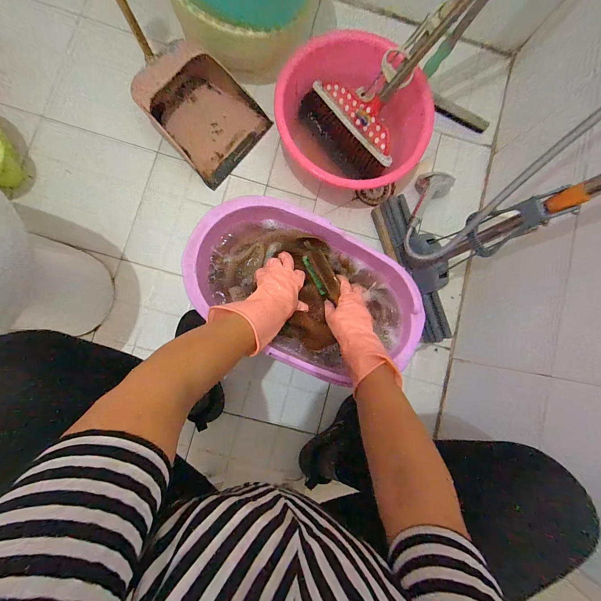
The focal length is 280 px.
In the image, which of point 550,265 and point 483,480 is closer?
point 483,480

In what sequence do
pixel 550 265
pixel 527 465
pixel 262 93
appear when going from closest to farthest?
pixel 527 465
pixel 550 265
pixel 262 93

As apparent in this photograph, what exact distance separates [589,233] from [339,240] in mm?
437

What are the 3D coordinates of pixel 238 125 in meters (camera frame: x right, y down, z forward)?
(-0.178, -0.503, 0.814)

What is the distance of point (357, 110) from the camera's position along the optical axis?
2.307 ft

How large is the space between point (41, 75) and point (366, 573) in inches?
54.40

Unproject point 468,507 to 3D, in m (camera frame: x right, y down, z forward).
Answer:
(0.246, 0.305, 0.416)

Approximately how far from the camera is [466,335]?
0.745 meters

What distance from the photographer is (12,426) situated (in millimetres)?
261

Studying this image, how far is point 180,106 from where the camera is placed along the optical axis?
0.796 metres

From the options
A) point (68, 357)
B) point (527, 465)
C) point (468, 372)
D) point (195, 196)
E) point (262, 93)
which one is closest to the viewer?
point (68, 357)

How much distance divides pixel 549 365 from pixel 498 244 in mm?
241

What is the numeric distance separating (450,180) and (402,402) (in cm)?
68.4

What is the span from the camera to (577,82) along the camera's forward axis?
2.135 ft

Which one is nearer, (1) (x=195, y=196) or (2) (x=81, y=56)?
(1) (x=195, y=196)

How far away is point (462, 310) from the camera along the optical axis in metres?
0.808

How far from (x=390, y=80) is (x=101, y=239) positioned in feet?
2.646

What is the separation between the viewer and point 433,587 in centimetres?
22.3

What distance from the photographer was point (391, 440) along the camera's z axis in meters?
0.353

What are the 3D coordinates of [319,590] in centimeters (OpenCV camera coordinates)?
(1.3, 21.1, 20.6)

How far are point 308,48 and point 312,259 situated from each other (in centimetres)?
54.0

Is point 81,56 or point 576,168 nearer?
point 576,168

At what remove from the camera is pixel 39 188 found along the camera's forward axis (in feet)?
2.496
